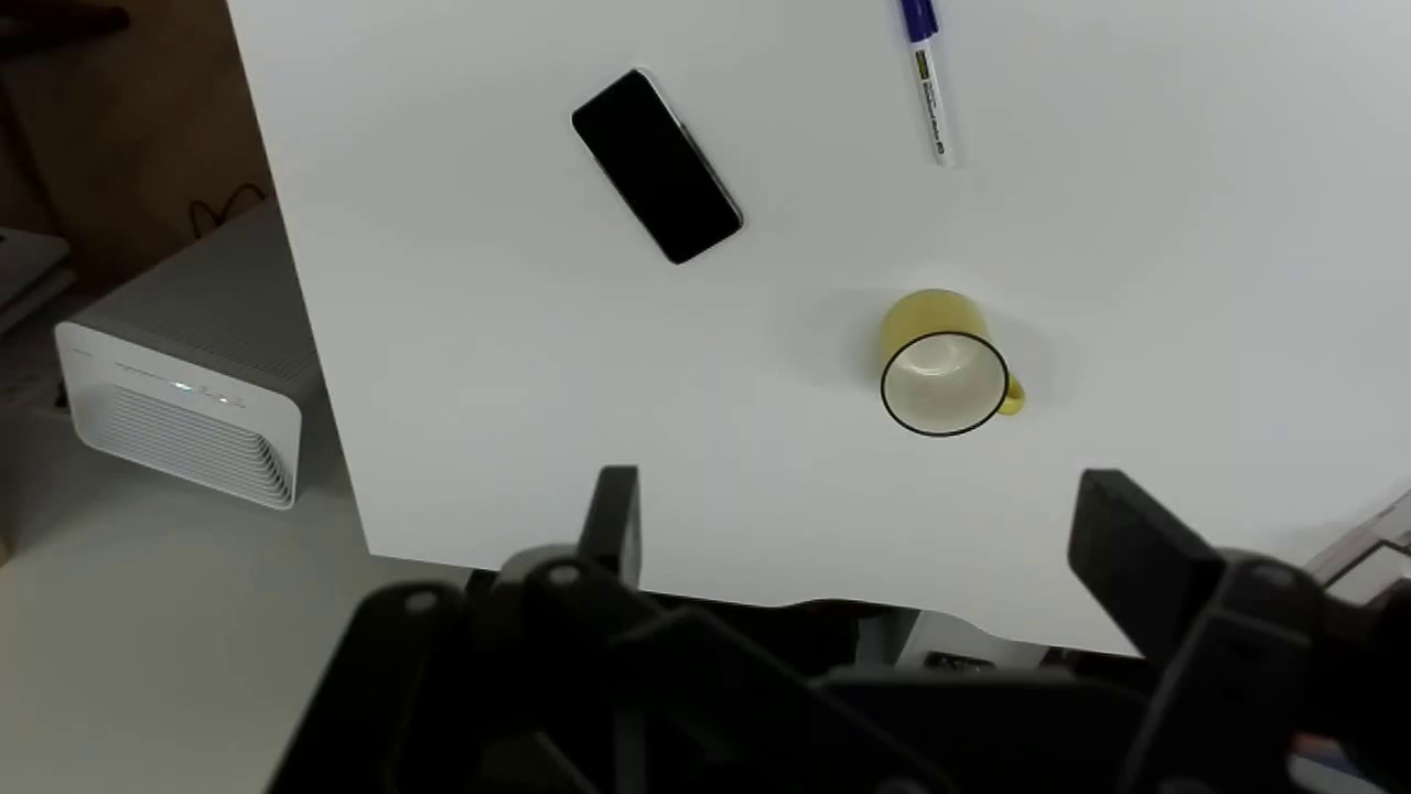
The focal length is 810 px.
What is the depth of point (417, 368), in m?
0.786
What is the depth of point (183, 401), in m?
1.147
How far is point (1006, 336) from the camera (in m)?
0.693
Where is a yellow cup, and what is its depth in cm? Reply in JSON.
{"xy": [948, 378], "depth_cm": 68.9}
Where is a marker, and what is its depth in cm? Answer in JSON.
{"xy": [923, 64], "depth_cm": 56.8}
